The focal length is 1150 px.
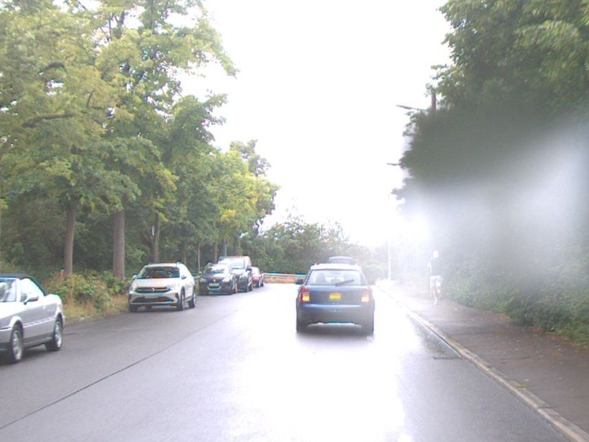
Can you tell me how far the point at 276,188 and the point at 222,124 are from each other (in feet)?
107

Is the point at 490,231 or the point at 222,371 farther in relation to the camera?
the point at 490,231

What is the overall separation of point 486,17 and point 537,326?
933 cm

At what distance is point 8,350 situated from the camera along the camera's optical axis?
716 inches

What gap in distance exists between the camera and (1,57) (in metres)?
21.9

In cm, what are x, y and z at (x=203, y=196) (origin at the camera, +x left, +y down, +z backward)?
(461, -116, -5874)

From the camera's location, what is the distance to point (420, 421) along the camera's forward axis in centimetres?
1120

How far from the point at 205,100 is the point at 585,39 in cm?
2704

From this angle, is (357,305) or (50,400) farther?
(357,305)

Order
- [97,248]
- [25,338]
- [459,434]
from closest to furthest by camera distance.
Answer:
1. [459,434]
2. [25,338]
3. [97,248]

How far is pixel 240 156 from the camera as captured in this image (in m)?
73.2

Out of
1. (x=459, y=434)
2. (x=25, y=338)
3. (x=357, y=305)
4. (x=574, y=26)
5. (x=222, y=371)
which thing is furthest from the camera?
(x=357, y=305)

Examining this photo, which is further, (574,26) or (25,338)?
(25,338)

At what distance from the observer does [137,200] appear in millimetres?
41473

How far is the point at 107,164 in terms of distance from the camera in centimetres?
4000

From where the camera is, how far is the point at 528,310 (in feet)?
83.2

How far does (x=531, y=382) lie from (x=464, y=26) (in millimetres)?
6030

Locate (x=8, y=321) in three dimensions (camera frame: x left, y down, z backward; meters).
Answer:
(4.47, 1.50, -18.27)

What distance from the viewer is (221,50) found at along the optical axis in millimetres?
41037

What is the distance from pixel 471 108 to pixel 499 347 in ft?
18.1

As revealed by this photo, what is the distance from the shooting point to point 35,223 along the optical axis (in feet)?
146

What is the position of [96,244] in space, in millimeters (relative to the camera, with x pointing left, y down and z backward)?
(9650, 1095, -56821)

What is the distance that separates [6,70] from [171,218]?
30.4 metres
